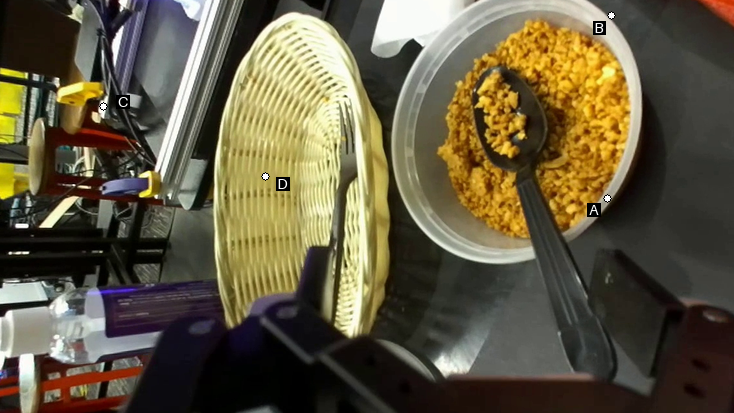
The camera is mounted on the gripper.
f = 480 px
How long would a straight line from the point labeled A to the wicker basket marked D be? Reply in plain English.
Around 0.251 metres, point to point.

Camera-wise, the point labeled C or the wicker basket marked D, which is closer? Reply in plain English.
The wicker basket marked D, by the look of it.

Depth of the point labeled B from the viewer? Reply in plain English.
The point labeled B sits about 0.216 metres away.

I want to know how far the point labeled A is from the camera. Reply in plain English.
The point labeled A sits about 0.176 metres away.

